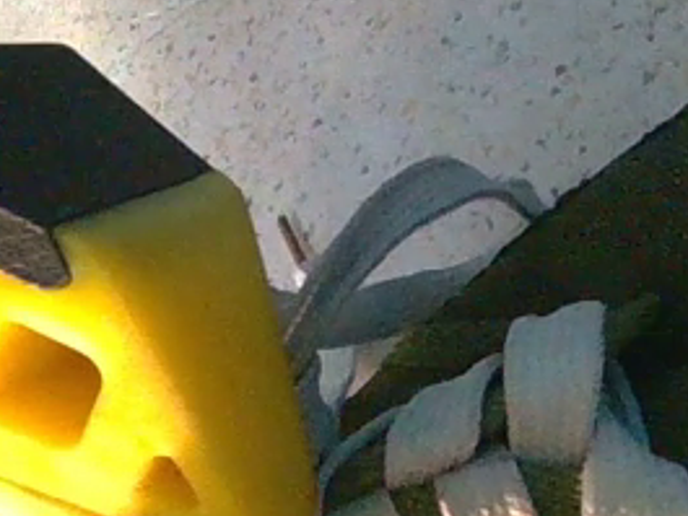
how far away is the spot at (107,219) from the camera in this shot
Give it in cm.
Estimated at 8.7 cm.
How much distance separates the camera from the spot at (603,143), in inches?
Looks like 7.6 in.
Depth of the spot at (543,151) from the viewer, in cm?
Its depth is about 20.2 cm.
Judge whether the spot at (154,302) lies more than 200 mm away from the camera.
no
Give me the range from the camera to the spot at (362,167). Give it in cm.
Roughly 23.7 cm.
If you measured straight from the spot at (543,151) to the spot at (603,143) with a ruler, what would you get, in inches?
Around 0.5 in.
